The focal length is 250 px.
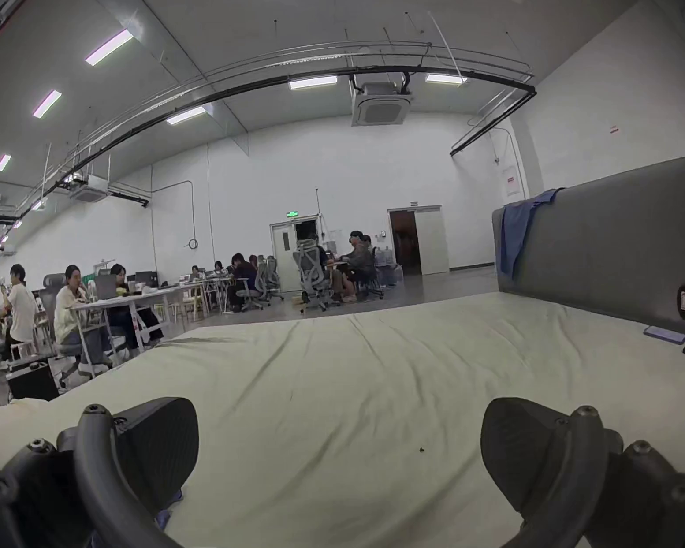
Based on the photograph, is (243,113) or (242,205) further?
(242,205)

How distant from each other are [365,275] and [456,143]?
601.8 cm

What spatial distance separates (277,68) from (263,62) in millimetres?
551

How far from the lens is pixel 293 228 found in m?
7.20

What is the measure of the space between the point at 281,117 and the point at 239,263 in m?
4.92

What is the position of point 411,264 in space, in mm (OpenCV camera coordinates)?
(2089, -280, 7371)

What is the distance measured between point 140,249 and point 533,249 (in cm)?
1019.9

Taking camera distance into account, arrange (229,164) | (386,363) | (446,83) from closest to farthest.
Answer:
(386,363)
(446,83)
(229,164)

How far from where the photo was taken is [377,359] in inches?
28.56

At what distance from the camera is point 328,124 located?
6.99 meters

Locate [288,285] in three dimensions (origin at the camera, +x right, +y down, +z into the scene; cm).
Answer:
(-159.5, 35.1, 729.7)

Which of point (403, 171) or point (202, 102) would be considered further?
point (403, 171)

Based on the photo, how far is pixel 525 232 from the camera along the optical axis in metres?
1.03

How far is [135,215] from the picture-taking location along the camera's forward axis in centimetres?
698.2

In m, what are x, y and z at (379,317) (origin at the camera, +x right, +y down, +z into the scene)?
(0.184, 0.217, 1.229)

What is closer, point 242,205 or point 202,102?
point 202,102

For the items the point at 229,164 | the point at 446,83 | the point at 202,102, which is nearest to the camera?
the point at 202,102

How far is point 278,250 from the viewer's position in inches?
284.46

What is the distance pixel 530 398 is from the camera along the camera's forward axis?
14.59 inches

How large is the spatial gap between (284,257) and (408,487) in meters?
7.25

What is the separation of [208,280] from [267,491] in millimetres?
5259

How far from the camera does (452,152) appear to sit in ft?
22.56

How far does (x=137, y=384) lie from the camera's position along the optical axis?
598 millimetres
